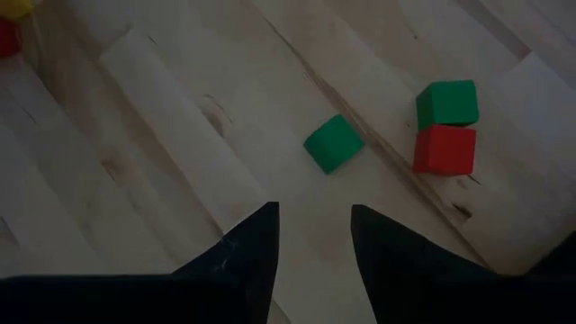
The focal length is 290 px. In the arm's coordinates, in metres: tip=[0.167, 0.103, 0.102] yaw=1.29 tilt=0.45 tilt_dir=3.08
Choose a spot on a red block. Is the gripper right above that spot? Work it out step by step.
Red block: pixel (445, 142)
Spot straight below the gripper: (320, 199)
Offset right in the image: about 0.083 m
Offset up in the image: about 0.040 m
Image right, in the arm's axes = (cos(yaw), sin(yaw)) = (cos(1.29), sin(1.29)) = (0.277, 0.961)
Image up, in the arm's axes = (-sin(yaw), cos(yaw)) = (-0.961, 0.277)
Move = offset right * image right + offset up * image up = 0.083 * (0.277, 0.961) + 0.040 * (-0.961, 0.277) = (-0.015, 0.091) m
Goal = tip + move = (0.167, 0.103) + (-0.015, 0.091) = (0.152, 0.194) m
Length of the move = sqrt((-0.015)^2 + 0.091^2) = 0.092 m
Lined up (within 0.02 m)? 0.092 >= 0.02, so no
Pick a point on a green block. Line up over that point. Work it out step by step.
Green block: pixel (333, 144)
Spot straight below the gripper: (320, 199)
Offset right in the image: about 0.010 m
Offset up in the image: about 0.040 m
Image right, in the arm's axes = (cos(yaw), sin(yaw)) = (cos(1.29), sin(1.29)) = (0.277, 0.961)
Image up, in the arm's axes = (-sin(yaw), cos(yaw)) = (-0.961, 0.277)
Move = offset right * image right + offset up * image up = 0.010 * (0.277, 0.961) + 0.040 * (-0.961, 0.277) = (-0.036, 0.021) m
Goal = tip + move = (0.167, 0.103) + (-0.036, 0.021) = (0.131, 0.124) m
Length of the move = sqrt((-0.036)^2 + 0.021^2) = 0.042 m
Lined up to begin with (within 0.02 m)? 0.042 >= 0.02, so no
